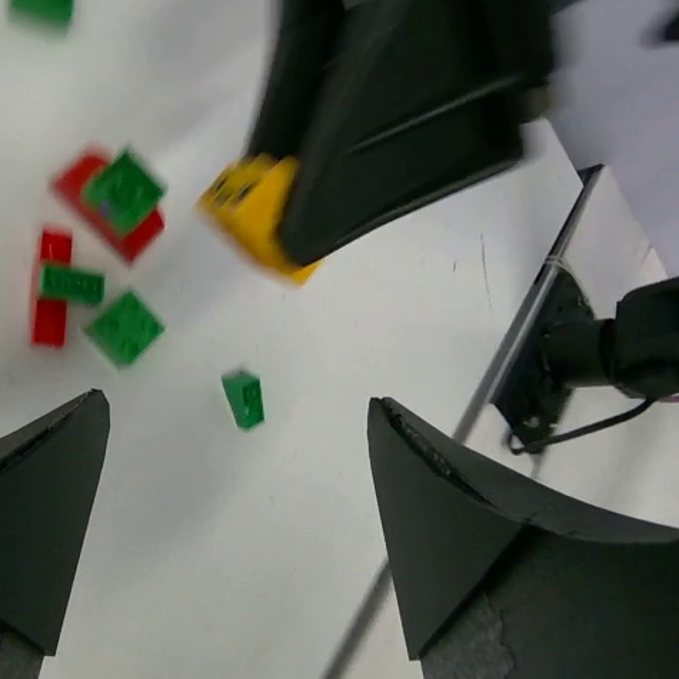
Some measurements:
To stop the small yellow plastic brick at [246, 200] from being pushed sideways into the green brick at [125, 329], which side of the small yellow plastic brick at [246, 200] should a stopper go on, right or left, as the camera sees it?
left
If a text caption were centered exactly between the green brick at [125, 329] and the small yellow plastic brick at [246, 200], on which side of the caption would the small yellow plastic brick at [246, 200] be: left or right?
right
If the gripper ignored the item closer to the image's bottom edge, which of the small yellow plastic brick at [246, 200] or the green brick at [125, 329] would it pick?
the small yellow plastic brick
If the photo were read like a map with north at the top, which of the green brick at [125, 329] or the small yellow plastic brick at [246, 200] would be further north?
the small yellow plastic brick
